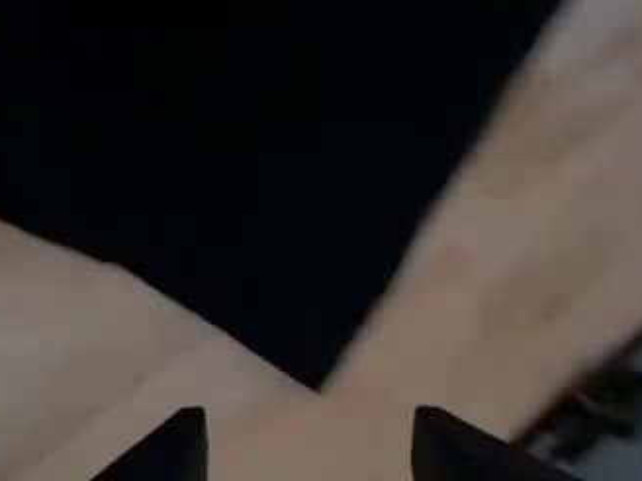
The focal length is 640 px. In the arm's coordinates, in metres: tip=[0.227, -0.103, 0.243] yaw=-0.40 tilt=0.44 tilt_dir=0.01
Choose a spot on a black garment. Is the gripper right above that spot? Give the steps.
Black garment: pixel (204, 118)
Where the gripper would land: (98, 283)
Offset right in the picture ≈ 0.059 m
Offset up in the picture ≈ 0.086 m
Picture right, in the arm's axes = (cos(yaw), sin(yaw)) = (cos(-0.40), sin(-0.40)) = (0.921, -0.389)
Picture up, in the arm's axes = (-sin(yaw), cos(yaw)) = (0.389, 0.921)
Move = offset right × picture right + offset up × picture up = 0.059 × (0.921, -0.389) + 0.086 × (0.389, 0.921) = (0.088, 0.056) m
Goal = tip + move = (0.227, -0.103) + (0.088, 0.056) = (0.315, -0.047) m
Distance to move = √(0.088² + 0.056²) = 0.104 m
Lined up (within 0.02 m)? 0.104 ≥ 0.02, so no
